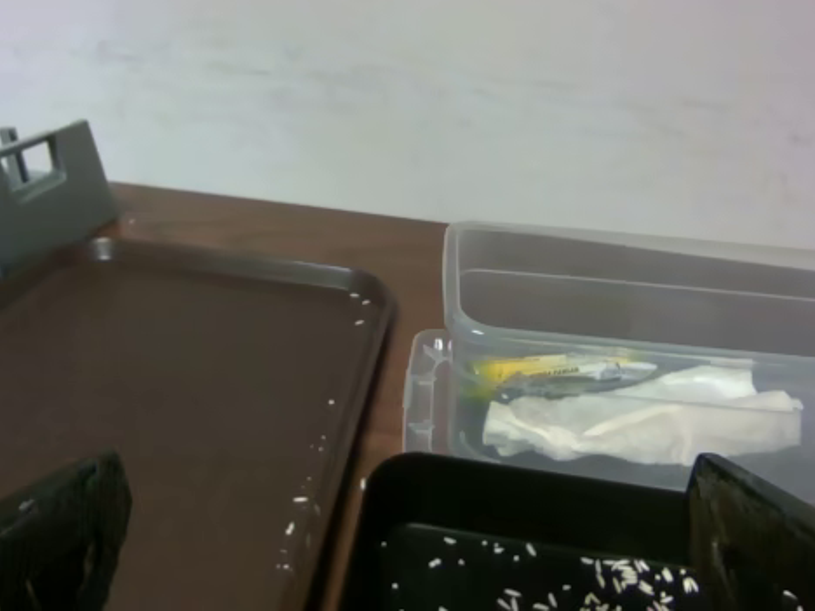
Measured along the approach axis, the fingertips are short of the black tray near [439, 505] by 14 centimetres.
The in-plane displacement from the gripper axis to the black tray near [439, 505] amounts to 2 centimetres to the right and 14 centimetres down.
